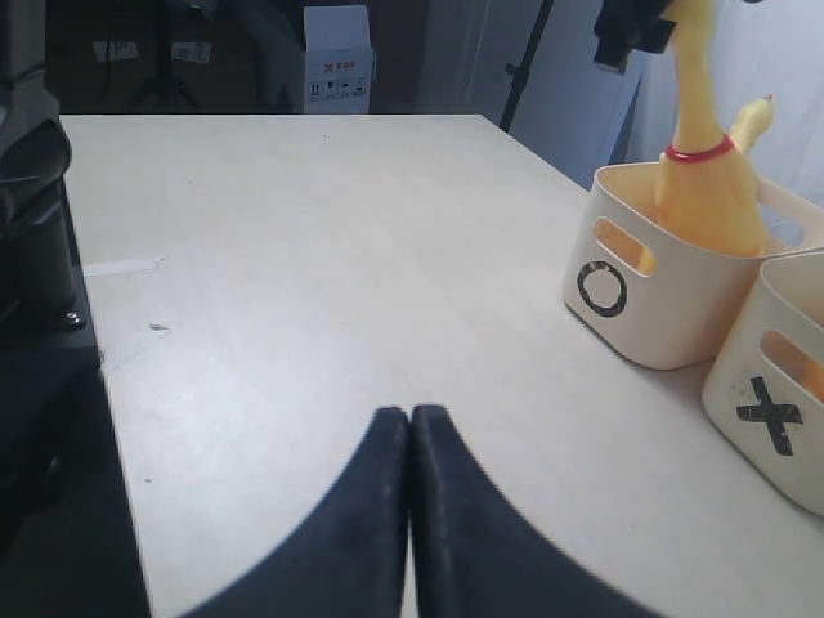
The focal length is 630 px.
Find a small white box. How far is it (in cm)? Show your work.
Pixel: (322, 63)
Edge pixels: (265, 56), (374, 56)
Apparent size = 374 - 265 = 109 px
True size ≈ 32.2 cm
Distance from the camera = focal length · true size / apparent size = 630 · 32.2 / 109 = 186.1 cm
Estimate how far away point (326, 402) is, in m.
0.512
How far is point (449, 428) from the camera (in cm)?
10.4
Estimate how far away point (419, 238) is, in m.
0.756
